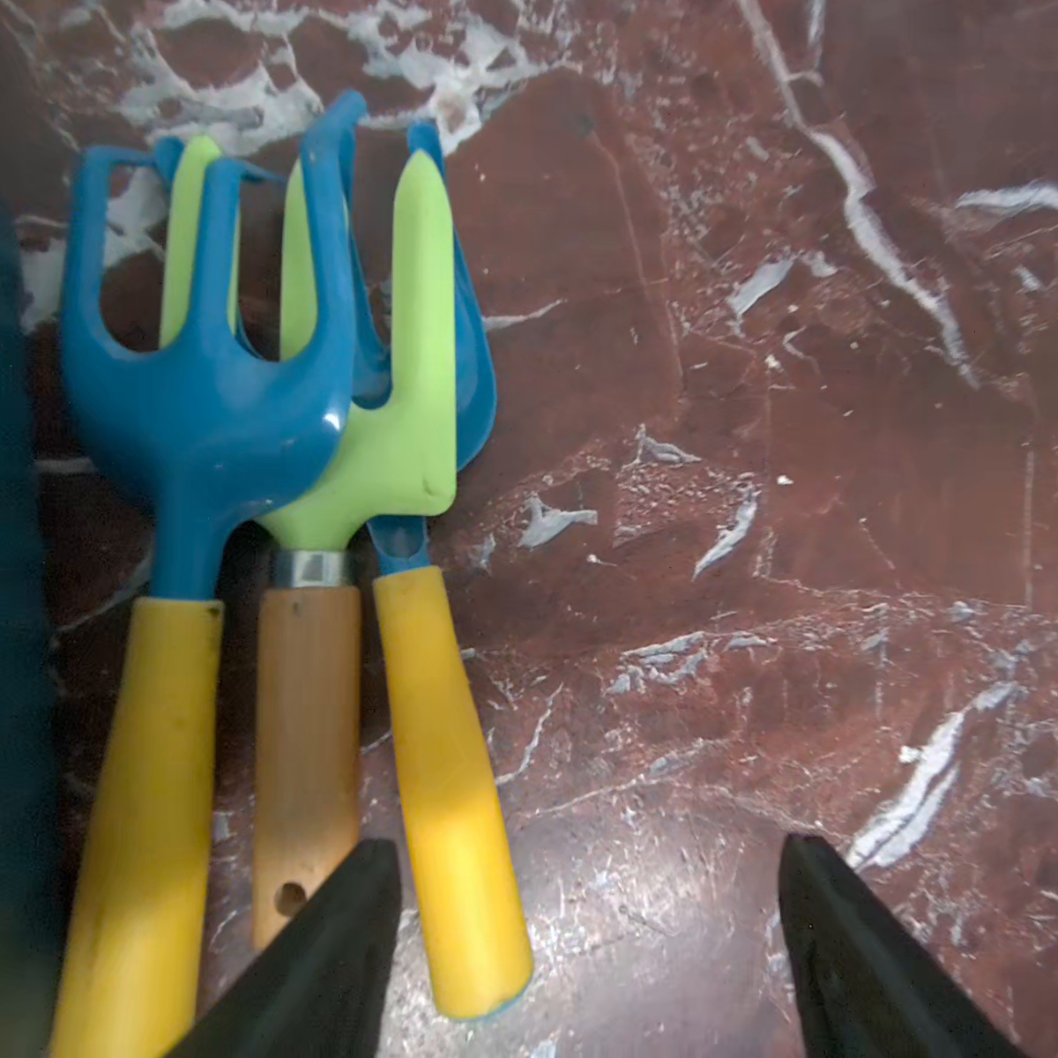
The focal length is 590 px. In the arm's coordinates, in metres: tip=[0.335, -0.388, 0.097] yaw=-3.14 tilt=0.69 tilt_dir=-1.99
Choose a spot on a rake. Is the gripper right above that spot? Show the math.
Rake: at (450, 778)
Going straight down, the gripper lands at: (500, 758)
Offset right in the image ≈ -0.016 m
Offset up in the image ≈ 0.000 m
Image right, in the arm's axes = (cos(yaw), sin(yaw)) = (cos(-3.14), sin(-3.14)) = (-1.000, -0.002)
Image up, in the arm's axes = (-sin(yaw), cos(yaw)) = (0.002, -1.000)
Move = offset right * image right + offset up * image up = -0.016 * (-1.000, -0.002) + 0.000 * (0.002, -1.000) = (0.016, 0.000) m
Target = tip + move = (0.335, -0.388) + (0.016, 0.000) = (0.351, -0.388) m
Distance to move = sqrt(0.016^2 + 0.000^2) = 0.016 m
Lined up (within 0.02 m)? 0.016 < 0.02, so yes
